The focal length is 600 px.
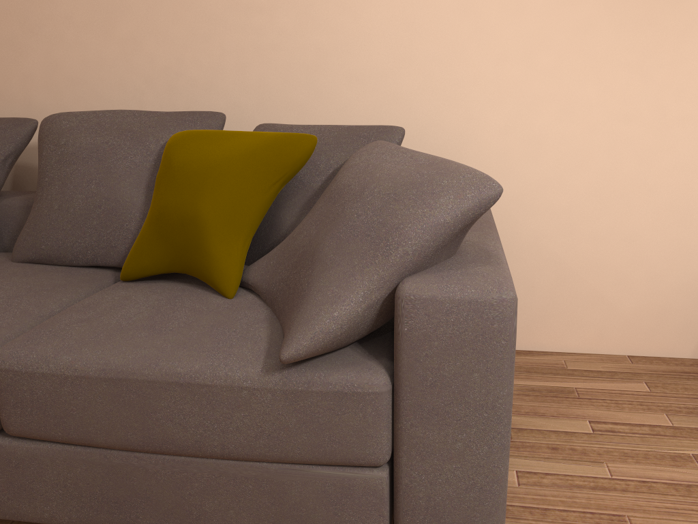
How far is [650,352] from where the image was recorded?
2.69 metres

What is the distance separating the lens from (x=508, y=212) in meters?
2.63

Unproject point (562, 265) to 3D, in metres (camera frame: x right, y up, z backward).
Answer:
(0.94, -0.01, -2.65)

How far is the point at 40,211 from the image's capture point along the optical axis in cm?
224

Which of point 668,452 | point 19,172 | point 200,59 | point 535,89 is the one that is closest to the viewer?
point 668,452

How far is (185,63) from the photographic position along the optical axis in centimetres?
269

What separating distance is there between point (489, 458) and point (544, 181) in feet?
5.04

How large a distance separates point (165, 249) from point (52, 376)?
557 millimetres

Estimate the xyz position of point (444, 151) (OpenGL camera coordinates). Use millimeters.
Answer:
(413, 477, -2605)

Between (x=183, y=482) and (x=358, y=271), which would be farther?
(x=183, y=482)

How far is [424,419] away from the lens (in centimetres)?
135

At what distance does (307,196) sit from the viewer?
1.98 m

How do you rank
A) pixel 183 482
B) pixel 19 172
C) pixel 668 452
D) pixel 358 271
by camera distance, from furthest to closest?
1. pixel 19 172
2. pixel 668 452
3. pixel 183 482
4. pixel 358 271

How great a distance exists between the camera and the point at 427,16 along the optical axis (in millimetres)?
2472

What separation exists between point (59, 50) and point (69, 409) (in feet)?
6.39

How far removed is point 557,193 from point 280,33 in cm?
137

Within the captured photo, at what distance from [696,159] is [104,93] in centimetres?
258

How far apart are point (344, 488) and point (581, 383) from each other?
141 centimetres

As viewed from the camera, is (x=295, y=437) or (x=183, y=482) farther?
(x=183, y=482)

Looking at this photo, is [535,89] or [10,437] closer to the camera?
[10,437]

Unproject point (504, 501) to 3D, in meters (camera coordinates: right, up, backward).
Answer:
(0.36, -0.55, -1.39)

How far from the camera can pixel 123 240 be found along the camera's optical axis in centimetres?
213

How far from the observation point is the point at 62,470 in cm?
156
